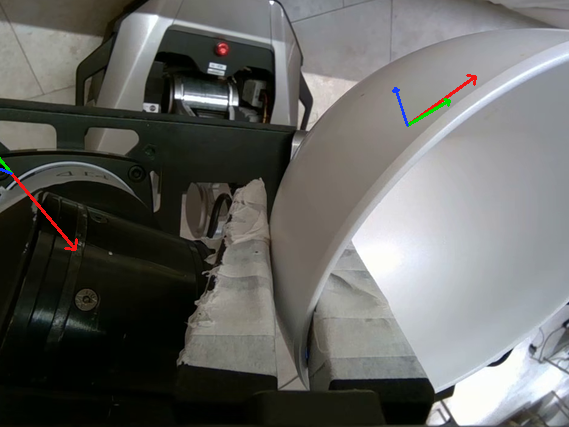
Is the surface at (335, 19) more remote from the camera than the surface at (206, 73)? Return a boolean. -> True
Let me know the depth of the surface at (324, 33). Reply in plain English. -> The distance between the lens and the surface at (324, 33) is 1.25 meters.
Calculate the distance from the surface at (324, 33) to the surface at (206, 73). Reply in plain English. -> Straight-line distance, the surface at (324, 33) to the surface at (206, 73): 0.51 meters.
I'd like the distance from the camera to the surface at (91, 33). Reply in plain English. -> The image puts the surface at (91, 33) at a depth of 0.97 meters.
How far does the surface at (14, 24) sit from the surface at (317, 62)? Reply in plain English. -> The Euclidean distance from the surface at (317, 62) to the surface at (14, 24) measures 0.85 meters.
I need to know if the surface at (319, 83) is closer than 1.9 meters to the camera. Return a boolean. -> True
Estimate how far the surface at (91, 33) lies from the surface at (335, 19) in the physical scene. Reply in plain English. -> The vector from the surface at (335, 19) to the surface at (91, 33) has a length of 0.72 meters.
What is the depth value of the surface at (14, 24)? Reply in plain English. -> The estimated depth of the surface at (14, 24) from the camera is 0.88 meters.
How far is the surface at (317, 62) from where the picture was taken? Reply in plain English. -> From the lens, the surface at (317, 62) is about 1.29 meters away.
